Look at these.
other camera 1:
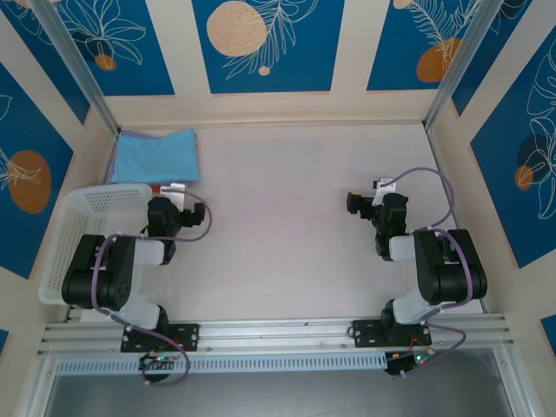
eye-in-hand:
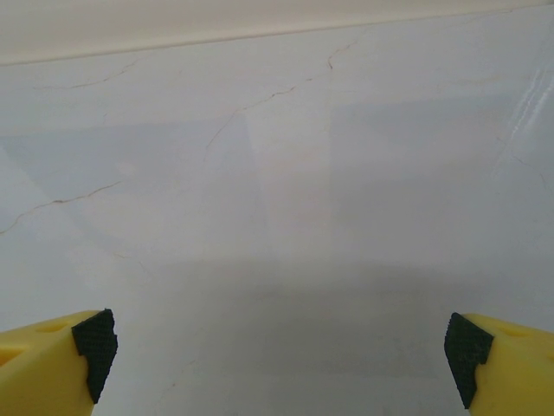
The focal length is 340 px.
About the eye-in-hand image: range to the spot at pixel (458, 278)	0.17 m
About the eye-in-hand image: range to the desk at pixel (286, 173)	0.23 m
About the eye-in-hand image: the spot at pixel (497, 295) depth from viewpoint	0.16 m
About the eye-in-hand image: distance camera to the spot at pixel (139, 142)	0.27 m
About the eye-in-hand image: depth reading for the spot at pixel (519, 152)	0.22 m
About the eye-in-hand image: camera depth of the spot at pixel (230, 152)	0.25 m
